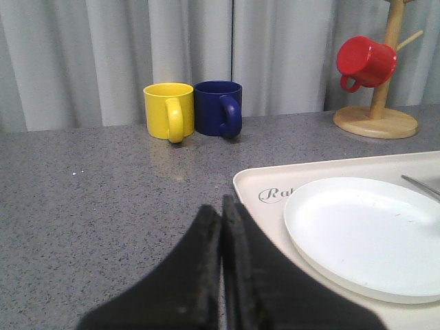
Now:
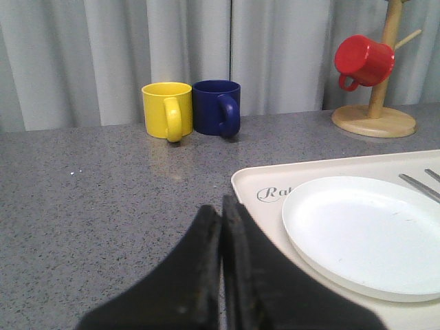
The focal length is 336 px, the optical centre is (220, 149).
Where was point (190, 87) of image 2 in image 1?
[192, 88]
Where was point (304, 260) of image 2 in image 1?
[306, 262]
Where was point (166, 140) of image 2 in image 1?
[167, 141]
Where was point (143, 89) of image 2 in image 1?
[145, 89]
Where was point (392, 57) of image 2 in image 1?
[394, 58]
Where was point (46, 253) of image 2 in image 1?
[48, 253]
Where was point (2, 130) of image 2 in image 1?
[4, 131]
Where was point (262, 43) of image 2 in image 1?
[263, 44]
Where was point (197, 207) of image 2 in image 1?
[198, 207]
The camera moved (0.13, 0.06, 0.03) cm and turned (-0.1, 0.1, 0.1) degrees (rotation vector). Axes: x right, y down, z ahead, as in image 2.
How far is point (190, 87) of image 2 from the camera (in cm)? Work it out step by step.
In image 1: (192, 88)
Lens distortion: small
With the camera's turn undone = (192, 88) rotated by (0.1, -0.1, -0.1) degrees = (191, 87)
Disparity in x = 191 − 190 = 1 px, too small to triangulate
Estimated depth ≈ 61.2 cm
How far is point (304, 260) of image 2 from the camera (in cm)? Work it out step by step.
In image 1: (306, 262)
Lens distortion: small
With the camera's turn undone = (306, 262) rotated by (0.1, -0.1, -0.1) degrees = (306, 261)
Disparity in x = 306 − 304 = 2 px, too small to triangulate
Estimated depth ≈ 32.9 cm
